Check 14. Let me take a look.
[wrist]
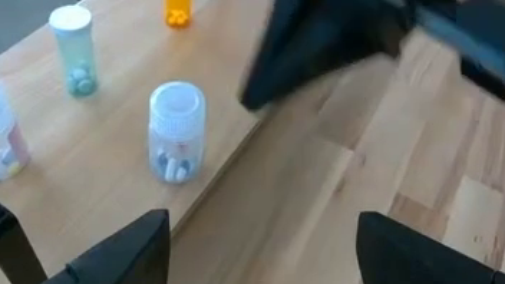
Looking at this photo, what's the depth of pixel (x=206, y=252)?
roughly 31.5 centimeters
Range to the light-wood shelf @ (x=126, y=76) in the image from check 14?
roughly 34.9 centimeters
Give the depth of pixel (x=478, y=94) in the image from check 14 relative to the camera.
roughly 46.8 centimeters
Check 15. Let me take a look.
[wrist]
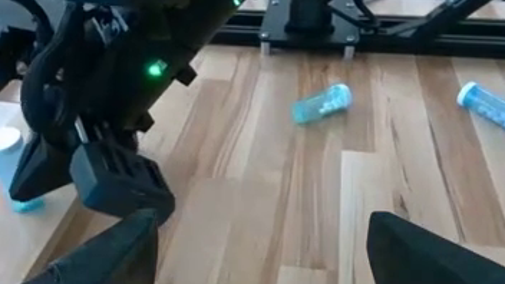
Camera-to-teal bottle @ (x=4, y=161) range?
roughly 31.5 centimeters
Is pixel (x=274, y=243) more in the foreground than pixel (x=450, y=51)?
yes
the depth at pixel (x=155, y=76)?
roughly 23.7 centimeters
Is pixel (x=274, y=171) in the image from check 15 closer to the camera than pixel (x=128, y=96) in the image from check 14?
no
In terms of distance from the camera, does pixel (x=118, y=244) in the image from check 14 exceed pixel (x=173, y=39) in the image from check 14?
no
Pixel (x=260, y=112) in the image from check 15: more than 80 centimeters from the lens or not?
no
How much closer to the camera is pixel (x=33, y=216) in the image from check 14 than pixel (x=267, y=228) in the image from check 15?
11.6 centimeters
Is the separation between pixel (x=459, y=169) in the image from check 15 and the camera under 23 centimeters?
no
